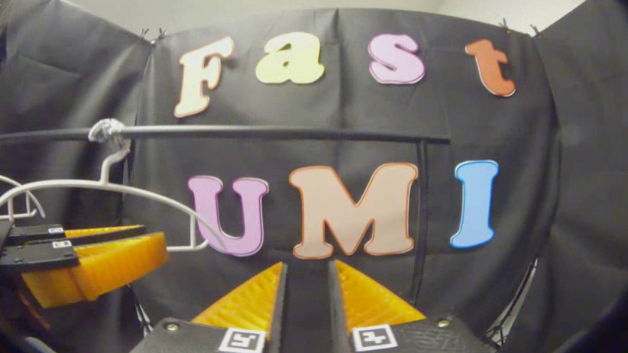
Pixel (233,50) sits 79.7 centimetres from the camera.
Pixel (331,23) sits 76.0 centimetres from the camera.
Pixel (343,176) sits 65.1 centimetres from the camera.
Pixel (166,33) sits 95.8 centimetres from the camera.
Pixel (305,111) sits 70.8 centimetres from the camera.
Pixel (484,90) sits 60.9 centimetres from the camera.
